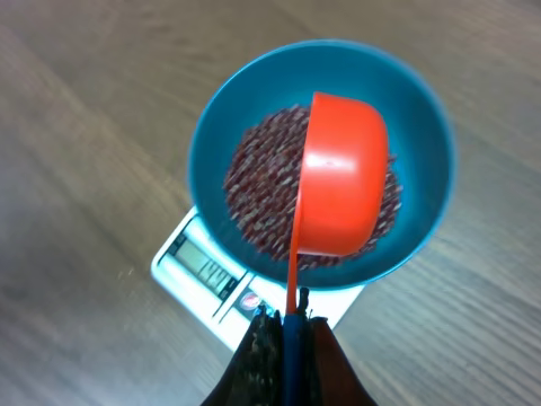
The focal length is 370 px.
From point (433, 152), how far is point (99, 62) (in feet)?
1.180

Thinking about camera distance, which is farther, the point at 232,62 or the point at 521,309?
the point at 232,62

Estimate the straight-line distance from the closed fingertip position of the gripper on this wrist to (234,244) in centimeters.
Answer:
15.6

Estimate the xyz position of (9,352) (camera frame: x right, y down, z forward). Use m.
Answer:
(-0.227, 0.131, 0.338)

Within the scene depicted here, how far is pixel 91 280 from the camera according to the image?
0.343 m

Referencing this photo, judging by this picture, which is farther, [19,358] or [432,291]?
[19,358]

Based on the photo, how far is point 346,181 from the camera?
0.138 metres

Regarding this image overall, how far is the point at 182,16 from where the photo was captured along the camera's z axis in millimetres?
408

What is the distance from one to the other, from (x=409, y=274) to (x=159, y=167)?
0.250 meters

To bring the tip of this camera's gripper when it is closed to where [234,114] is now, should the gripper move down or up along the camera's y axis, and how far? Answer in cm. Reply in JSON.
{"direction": "up", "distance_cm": 10.0}

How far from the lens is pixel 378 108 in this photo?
276 millimetres

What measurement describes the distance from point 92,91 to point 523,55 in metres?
0.437

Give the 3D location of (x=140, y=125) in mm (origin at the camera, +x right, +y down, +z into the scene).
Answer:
(-130, -78, 379)

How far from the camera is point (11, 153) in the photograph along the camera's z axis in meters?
0.394

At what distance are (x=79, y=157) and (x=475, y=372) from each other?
1.332 ft

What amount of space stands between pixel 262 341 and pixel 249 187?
205 mm

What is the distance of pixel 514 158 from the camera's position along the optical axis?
0.307 m

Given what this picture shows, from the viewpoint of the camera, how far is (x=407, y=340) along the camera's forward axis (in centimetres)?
28.4

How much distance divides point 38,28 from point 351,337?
47.2 centimetres

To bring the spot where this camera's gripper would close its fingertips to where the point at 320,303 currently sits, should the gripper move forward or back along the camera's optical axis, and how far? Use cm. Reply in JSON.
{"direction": "forward", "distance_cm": 18.8}

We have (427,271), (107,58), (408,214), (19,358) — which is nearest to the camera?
(408,214)

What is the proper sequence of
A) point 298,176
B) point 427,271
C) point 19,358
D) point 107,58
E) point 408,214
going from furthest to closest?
point 107,58, point 19,358, point 427,271, point 298,176, point 408,214

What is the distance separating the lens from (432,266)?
295 mm

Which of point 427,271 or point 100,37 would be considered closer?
point 427,271

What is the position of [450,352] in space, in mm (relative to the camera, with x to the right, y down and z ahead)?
(142, 118, 276)

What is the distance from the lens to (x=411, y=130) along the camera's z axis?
10.01 inches

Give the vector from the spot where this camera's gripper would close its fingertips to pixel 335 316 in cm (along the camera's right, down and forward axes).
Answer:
(4.3, 5.3, 18.5)
